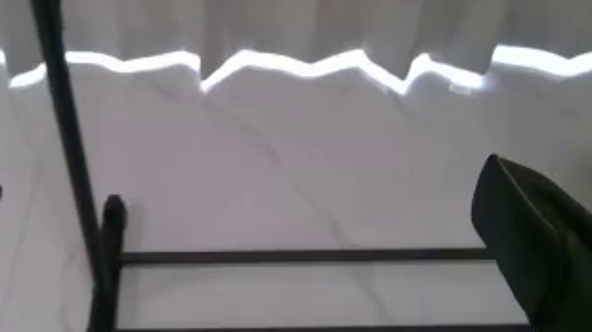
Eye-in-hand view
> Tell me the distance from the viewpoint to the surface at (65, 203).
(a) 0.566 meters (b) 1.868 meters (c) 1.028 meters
(c) 1.028 meters
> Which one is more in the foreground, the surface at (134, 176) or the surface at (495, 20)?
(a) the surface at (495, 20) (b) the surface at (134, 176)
(b) the surface at (134, 176)
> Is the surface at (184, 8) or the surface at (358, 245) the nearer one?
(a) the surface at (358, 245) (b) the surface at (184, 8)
(a) the surface at (358, 245)
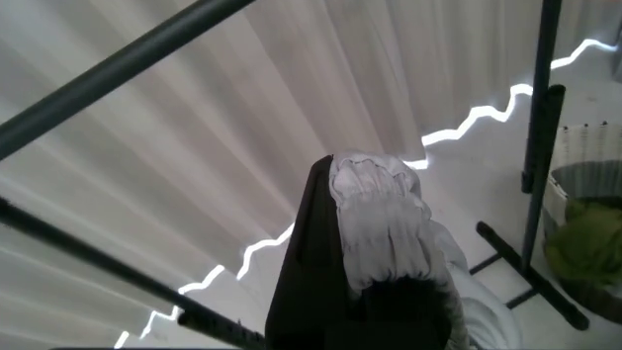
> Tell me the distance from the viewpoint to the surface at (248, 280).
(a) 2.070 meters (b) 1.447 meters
(b) 1.447 meters
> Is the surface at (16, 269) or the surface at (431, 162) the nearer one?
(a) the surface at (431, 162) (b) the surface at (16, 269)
(b) the surface at (16, 269)
